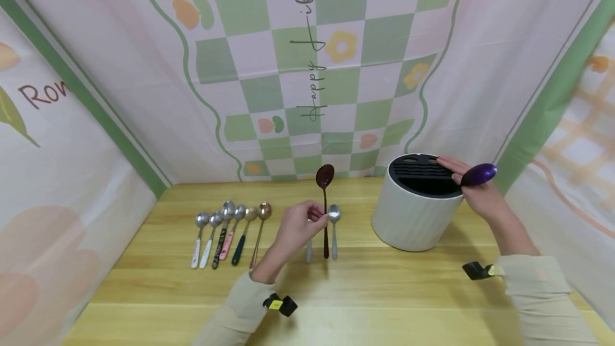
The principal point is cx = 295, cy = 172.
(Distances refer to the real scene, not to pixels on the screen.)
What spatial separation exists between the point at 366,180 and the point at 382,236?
8.90 inches

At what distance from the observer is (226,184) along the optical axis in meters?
0.78

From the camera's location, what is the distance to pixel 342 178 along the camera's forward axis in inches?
28.86

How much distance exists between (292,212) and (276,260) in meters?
0.09

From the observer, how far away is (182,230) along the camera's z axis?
2.091ft

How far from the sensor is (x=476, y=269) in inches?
14.76

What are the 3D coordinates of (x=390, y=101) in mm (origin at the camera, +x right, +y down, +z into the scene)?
(217, -182, 527)

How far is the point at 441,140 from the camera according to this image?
2.069 feet

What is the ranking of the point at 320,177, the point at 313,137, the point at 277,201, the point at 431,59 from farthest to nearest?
the point at 277,201
the point at 313,137
the point at 431,59
the point at 320,177

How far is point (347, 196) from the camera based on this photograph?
0.67 meters

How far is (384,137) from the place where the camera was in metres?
0.62

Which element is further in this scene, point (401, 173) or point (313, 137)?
point (313, 137)

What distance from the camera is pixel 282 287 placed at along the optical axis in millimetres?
488

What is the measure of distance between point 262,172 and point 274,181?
5.5cm

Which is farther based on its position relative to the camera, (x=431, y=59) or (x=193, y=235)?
(x=193, y=235)

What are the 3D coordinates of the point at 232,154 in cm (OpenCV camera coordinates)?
(-18.4, -5.8, 66.4)

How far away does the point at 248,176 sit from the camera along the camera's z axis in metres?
0.77

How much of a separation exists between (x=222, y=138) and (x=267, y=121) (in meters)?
0.14

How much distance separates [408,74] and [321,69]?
188 mm

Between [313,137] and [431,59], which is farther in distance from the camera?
[313,137]

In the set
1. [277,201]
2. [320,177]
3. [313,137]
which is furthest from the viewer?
[277,201]

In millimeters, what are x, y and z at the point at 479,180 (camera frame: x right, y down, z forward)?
(310, 14, 389)

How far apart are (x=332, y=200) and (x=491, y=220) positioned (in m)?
0.35
